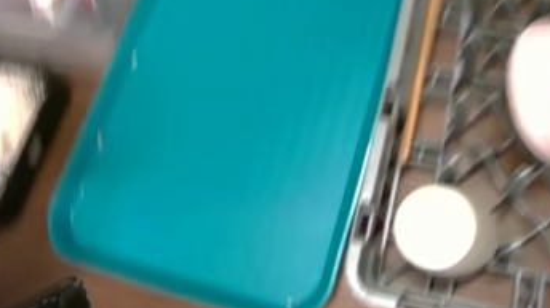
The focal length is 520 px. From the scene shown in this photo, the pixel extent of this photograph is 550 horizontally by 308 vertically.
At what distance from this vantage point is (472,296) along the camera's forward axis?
42.8cm

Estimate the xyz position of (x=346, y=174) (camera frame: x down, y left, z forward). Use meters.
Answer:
(0.019, -0.069, 0.493)

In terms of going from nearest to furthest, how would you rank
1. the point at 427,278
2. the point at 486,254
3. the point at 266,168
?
1. the point at 486,254
2. the point at 427,278
3. the point at 266,168

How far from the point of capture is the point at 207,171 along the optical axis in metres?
0.537

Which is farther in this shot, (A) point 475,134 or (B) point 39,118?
(B) point 39,118

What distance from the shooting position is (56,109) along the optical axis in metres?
0.608

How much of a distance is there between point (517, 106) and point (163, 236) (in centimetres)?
35.1

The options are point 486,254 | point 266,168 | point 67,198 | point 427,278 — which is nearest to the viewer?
point 486,254

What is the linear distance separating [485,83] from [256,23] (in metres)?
0.252

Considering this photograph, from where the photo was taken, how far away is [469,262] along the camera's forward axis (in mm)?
355

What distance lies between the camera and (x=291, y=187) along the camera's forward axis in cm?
50.6

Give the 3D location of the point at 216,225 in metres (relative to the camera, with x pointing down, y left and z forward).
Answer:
(0.069, 0.054, 0.519)

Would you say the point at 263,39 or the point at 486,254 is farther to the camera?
the point at 263,39

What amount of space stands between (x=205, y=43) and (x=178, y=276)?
24.7cm

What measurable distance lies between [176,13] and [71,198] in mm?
232

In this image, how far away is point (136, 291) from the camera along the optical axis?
525mm

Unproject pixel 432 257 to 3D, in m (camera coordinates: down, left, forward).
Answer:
(0.071, -0.108, 0.350)

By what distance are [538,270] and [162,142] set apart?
38.2 centimetres

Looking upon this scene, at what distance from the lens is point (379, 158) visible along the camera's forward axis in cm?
38.9

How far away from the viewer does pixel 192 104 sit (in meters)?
0.563

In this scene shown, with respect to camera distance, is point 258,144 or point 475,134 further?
point 258,144

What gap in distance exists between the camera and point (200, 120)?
55.5 cm

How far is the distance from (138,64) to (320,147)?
0.237 meters
